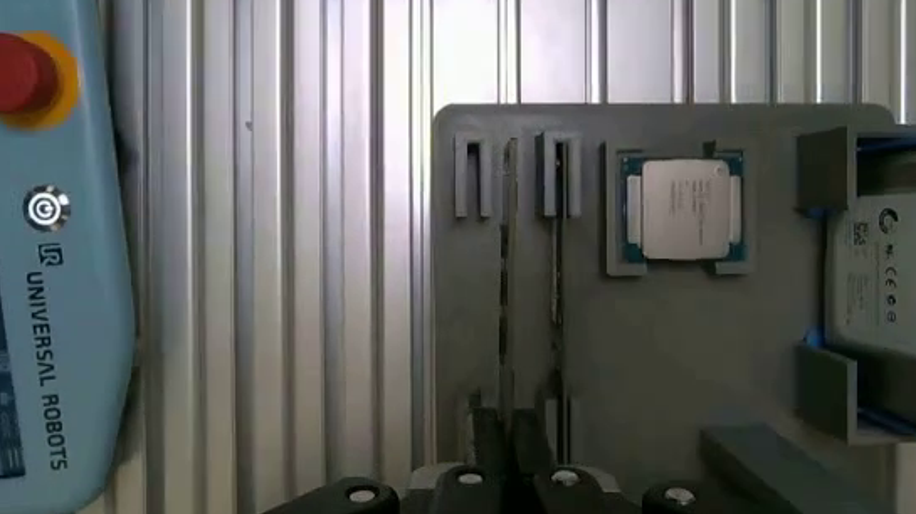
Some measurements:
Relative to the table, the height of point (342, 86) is 0.0 centimetres.
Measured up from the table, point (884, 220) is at 5.1 centimetres.
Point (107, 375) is 3.4 centimetres above the table.
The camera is 29.7 centimetres above the table.
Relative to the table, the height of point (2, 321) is 3.3 centimetres.
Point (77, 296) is 3.6 centimetres above the table.
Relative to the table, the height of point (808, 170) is 1.9 centimetres.
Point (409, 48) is 0.0 centimetres above the table.
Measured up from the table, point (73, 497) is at 3.0 centimetres.
